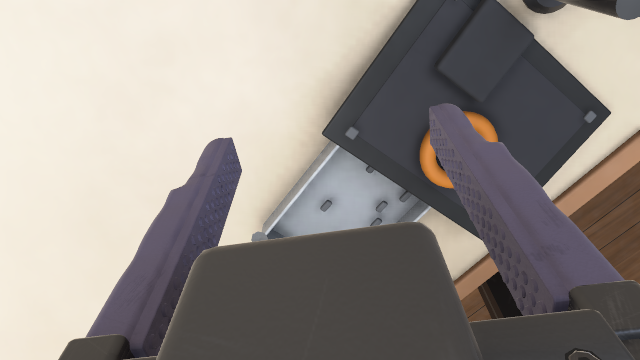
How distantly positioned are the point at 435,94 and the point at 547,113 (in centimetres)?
9.1

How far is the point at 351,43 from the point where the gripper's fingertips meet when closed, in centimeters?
14.1

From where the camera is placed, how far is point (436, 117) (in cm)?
15.0

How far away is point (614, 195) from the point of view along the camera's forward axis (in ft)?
4.278

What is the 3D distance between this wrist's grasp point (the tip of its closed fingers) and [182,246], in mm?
81

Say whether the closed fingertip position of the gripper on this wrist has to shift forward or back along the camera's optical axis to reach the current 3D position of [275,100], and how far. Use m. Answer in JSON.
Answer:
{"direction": "forward", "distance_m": 0.136}

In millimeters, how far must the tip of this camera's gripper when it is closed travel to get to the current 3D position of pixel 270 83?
146

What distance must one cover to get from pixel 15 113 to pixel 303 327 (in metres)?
0.360

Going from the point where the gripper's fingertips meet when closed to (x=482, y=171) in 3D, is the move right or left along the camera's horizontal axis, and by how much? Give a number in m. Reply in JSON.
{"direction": "right", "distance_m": 0.042}

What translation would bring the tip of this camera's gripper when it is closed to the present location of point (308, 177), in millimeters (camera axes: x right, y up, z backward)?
(-14, -15, -153)

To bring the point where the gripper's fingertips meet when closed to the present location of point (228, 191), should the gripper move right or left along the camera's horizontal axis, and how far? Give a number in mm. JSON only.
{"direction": "left", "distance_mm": 40}

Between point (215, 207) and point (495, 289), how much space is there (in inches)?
26.70

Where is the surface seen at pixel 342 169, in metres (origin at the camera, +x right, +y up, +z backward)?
(0.019, 0.009, -0.333)

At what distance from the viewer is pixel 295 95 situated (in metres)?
0.302

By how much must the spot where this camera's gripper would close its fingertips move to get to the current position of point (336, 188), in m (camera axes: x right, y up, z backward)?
(0.009, -0.024, -0.176)

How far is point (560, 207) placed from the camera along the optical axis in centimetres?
35.3

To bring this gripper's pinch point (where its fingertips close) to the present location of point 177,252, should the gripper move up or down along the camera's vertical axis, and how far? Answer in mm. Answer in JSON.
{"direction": "down", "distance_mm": 36}

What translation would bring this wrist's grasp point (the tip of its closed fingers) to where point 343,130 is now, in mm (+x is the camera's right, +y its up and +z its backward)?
(12, 19, -120)

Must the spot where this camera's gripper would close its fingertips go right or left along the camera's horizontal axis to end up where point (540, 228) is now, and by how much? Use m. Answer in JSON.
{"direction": "right", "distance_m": 0.045}

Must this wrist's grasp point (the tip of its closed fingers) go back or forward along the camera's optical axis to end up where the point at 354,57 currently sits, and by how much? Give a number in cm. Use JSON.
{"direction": "forward", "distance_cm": 12.0}
